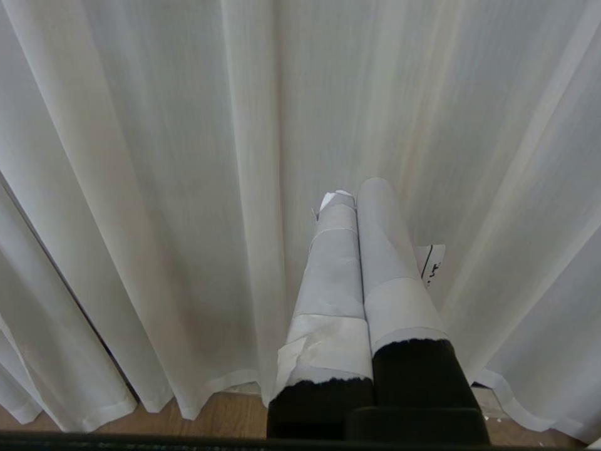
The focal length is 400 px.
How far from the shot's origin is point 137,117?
19.75 inches

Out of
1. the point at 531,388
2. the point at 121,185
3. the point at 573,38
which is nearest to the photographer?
the point at 573,38

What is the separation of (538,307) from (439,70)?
54.1cm

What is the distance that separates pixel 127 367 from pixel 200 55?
0.689 meters

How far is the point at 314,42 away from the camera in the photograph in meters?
0.443

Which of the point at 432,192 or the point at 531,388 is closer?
the point at 432,192

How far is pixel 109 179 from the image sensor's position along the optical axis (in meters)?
0.526

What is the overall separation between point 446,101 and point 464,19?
0.295 feet

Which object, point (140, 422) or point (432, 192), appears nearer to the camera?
point (432, 192)

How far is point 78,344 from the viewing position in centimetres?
79.8

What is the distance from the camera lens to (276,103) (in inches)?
19.21

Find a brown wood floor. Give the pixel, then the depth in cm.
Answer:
[220,413], 102.0 cm

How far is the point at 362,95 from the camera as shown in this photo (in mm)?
478

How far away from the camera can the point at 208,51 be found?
453 mm

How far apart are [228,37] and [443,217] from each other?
14.66 inches

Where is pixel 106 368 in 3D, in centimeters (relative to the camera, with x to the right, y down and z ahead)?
(-41.2, 30.3, 87.3)

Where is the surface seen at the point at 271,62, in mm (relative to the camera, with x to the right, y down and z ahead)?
(-31, -181, 447)

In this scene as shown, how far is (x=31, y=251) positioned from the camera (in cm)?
63.6
